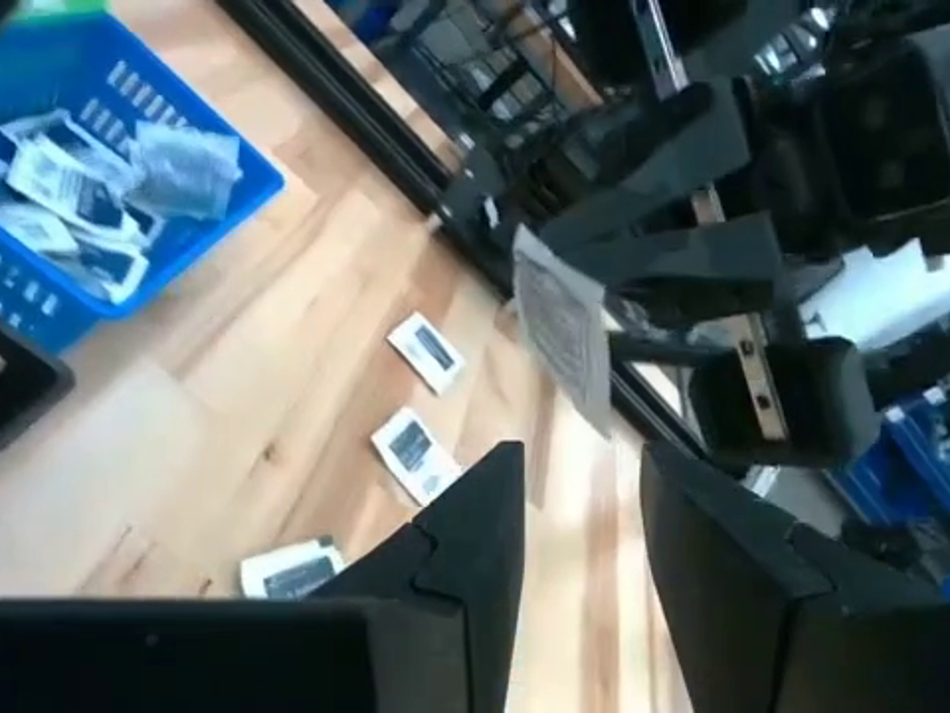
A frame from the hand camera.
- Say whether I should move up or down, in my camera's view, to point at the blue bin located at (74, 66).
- up
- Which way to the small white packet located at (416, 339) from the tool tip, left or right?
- left
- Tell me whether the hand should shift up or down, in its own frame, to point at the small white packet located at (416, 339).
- down
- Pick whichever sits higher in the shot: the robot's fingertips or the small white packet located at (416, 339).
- the small white packet located at (416, 339)
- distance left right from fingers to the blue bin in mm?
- left by 231 millimetres
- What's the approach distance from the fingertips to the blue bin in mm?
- 239 millimetres
